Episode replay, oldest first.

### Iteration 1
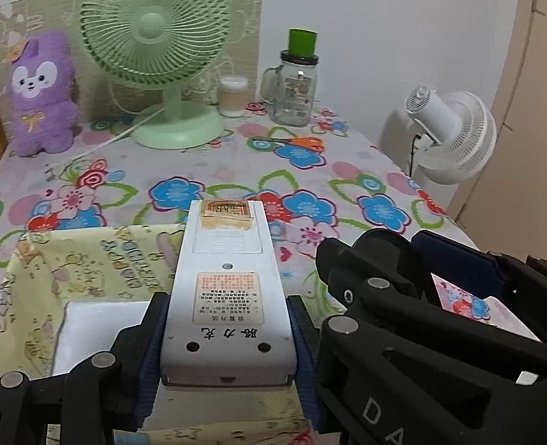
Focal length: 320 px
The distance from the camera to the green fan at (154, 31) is 31cm.
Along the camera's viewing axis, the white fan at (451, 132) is 74cm out.
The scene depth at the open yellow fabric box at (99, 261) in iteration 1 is 23cm.

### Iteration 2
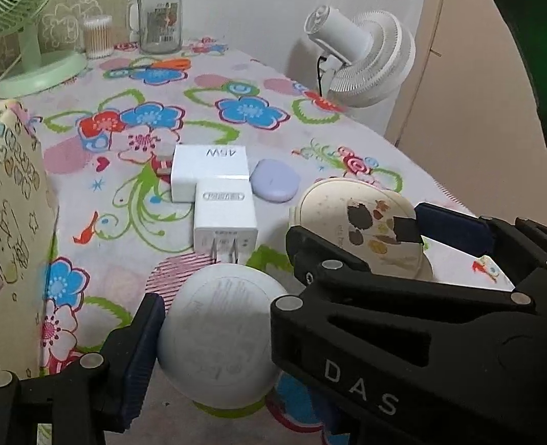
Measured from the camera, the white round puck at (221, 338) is 10cm away.
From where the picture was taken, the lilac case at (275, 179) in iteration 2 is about 25cm away.
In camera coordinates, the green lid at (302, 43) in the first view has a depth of 49cm.

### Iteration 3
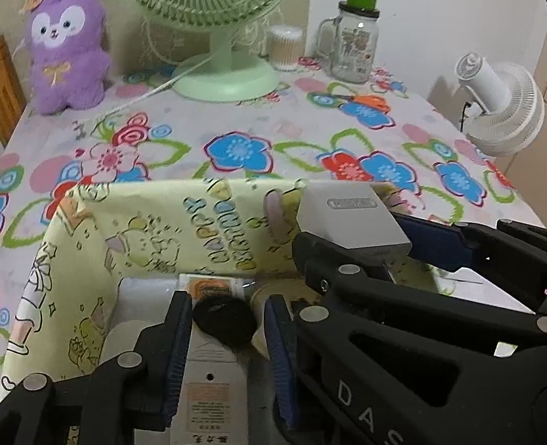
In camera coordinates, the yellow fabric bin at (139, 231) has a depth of 18cm.
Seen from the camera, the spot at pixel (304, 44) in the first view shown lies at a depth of 50cm.
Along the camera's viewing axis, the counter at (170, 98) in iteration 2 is 34cm out.
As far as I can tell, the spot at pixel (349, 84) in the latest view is 51cm from the camera.
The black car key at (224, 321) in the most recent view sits 18cm from the camera.
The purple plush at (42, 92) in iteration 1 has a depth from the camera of 38cm.
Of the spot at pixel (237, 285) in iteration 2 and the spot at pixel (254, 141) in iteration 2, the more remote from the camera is the spot at pixel (254, 141) in iteration 2.
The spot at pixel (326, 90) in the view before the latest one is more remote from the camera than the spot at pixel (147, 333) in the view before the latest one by 67cm.
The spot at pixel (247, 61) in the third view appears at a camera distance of 47cm.
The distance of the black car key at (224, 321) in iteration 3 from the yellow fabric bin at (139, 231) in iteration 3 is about 7cm.
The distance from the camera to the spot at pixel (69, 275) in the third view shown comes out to 14cm.
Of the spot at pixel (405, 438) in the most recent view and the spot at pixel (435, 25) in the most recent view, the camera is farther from the spot at pixel (435, 25) in the most recent view.
